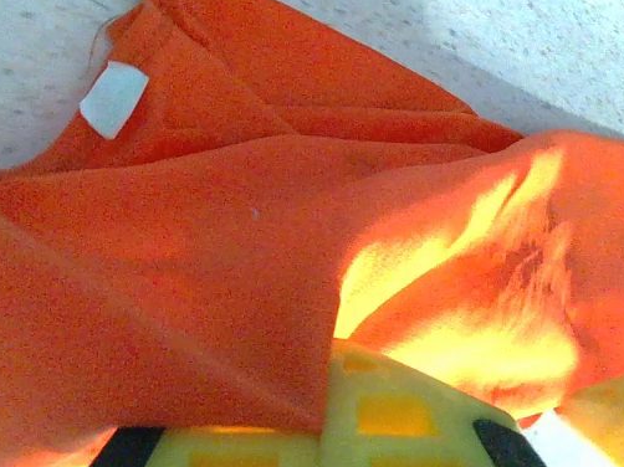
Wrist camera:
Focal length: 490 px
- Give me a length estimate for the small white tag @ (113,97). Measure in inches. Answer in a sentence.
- Judging from the image, the small white tag @ (113,97) is about 1.2 inches long.
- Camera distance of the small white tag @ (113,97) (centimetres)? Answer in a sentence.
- The estimated depth of the small white tag @ (113,97) from the camera is 20.3 centimetres.
